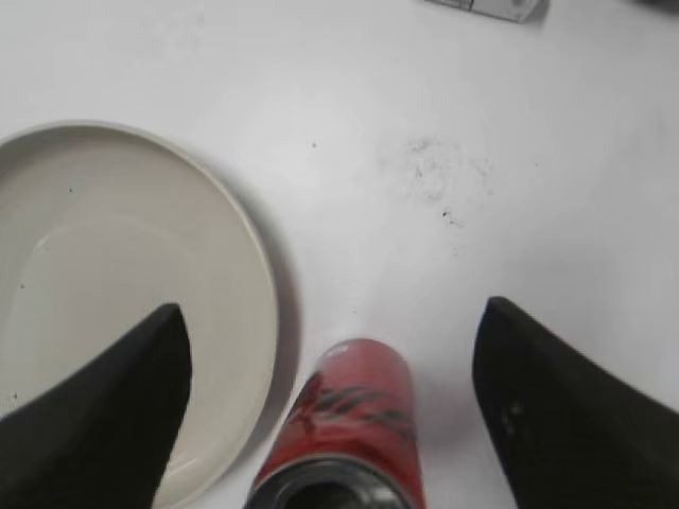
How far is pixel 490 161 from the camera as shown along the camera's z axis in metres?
0.264

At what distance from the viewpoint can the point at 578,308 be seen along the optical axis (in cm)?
26.0

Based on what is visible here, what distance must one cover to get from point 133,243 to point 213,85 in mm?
94

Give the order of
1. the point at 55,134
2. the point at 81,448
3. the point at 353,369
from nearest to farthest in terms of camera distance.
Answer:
the point at 81,448 < the point at 353,369 < the point at 55,134

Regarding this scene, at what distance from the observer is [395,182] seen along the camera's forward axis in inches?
10.61

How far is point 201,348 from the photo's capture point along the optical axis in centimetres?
26.9

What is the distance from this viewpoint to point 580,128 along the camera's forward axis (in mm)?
259

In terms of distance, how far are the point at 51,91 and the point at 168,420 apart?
0.253 m

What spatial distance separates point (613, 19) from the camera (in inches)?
10.14

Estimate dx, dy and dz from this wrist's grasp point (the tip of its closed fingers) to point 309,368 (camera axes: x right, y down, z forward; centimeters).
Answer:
(-1.6, 4.5, 15.4)

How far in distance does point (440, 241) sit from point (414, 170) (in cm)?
3.9

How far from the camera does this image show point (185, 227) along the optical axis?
0.882 ft

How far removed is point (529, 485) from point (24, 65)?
0.321 m

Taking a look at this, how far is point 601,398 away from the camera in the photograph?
0.259ft

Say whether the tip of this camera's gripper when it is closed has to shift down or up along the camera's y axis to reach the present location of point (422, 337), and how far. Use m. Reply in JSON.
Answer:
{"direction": "down", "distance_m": 0.027}

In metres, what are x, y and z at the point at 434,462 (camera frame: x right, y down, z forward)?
(0.047, 0.117, 0.269)

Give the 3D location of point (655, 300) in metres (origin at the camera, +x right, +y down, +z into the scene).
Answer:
(0.153, 0.032, 0.256)

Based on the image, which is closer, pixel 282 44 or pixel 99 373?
pixel 99 373

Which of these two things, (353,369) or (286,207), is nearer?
(353,369)

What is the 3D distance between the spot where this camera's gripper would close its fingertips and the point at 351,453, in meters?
0.049

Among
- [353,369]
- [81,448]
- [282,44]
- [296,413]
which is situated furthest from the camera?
[282,44]

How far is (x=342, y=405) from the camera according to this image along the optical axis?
181 millimetres

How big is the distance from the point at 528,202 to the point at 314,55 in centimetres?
13.4

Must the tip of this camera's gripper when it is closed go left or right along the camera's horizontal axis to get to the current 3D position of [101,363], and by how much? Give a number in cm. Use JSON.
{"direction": "left", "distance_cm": 4.1}

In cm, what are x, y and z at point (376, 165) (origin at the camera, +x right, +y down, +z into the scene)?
(1.8, -3.6, 27.1)

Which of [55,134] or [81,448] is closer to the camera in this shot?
[81,448]

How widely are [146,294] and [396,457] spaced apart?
0.168 metres
